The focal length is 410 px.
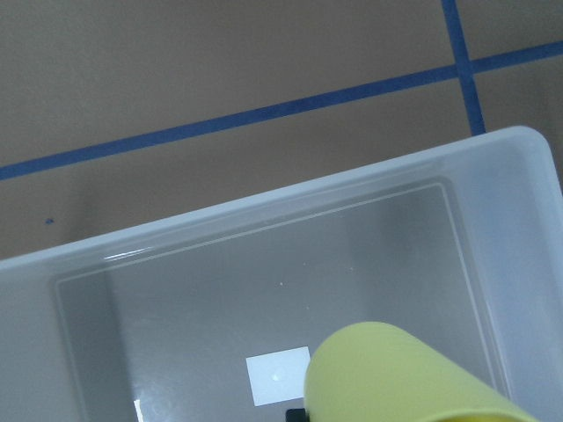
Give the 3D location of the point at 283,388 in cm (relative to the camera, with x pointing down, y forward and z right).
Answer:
(12.5, 29.2, 0.1)

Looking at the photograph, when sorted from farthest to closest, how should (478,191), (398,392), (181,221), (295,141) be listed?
(295,141) → (478,191) → (181,221) → (398,392)

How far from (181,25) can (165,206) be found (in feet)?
0.439

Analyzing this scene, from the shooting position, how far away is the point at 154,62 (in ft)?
0.991

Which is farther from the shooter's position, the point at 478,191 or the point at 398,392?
the point at 478,191

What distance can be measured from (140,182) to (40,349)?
5.64 inches

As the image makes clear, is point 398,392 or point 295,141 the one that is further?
point 295,141

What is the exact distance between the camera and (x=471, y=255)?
0.287 metres

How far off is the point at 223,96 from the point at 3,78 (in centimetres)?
16.8

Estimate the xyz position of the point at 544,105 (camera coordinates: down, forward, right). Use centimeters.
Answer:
(-7.6, 28.8, 18.5)

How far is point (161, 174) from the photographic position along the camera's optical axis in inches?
11.81

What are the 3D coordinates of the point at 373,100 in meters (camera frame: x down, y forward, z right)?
(-0.081, 0.294, 0.066)

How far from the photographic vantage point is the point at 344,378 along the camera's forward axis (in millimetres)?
140

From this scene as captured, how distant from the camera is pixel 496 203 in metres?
0.247

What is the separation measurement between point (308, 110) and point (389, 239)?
0.109m

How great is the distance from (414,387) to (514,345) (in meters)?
0.195

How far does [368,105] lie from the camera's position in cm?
29.4

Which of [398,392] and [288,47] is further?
[288,47]

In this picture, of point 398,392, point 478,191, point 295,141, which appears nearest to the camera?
point 398,392

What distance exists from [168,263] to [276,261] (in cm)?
7.9

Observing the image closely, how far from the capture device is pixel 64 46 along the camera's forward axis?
0.306 metres

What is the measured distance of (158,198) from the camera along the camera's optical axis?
300 millimetres

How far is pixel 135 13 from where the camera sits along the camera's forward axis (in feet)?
0.996
